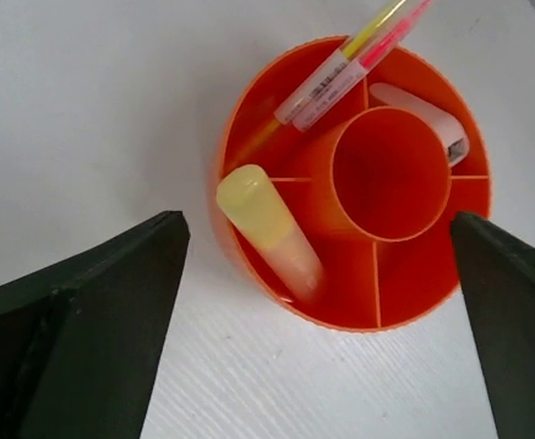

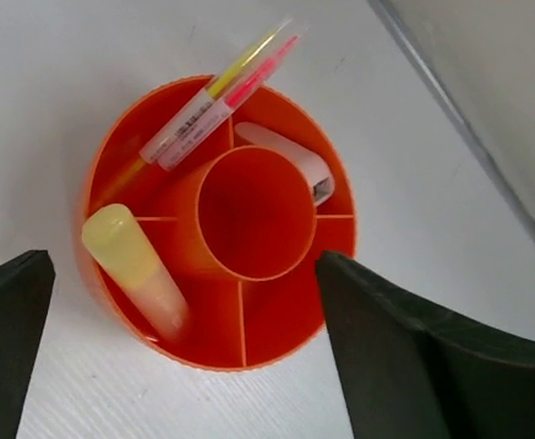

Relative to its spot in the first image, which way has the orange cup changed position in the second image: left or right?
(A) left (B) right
(A)
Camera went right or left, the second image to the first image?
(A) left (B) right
(A)
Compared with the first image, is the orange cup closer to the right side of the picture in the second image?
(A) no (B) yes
(A)
